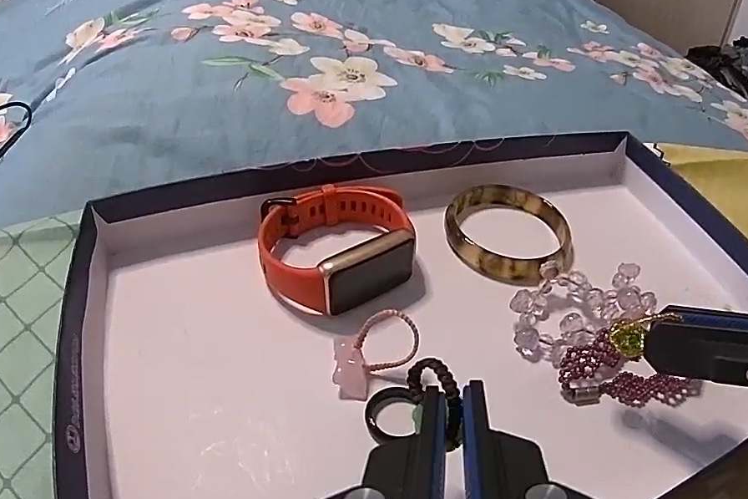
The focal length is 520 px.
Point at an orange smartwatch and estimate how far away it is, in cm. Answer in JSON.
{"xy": [331, 258], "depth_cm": 18.5}
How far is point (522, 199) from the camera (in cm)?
26.8
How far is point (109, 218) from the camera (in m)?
0.19
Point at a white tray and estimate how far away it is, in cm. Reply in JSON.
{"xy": [178, 364], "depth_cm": 17.1}
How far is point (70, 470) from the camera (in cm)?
10.8
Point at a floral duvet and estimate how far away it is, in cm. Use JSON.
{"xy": [295, 45], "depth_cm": 53.4}
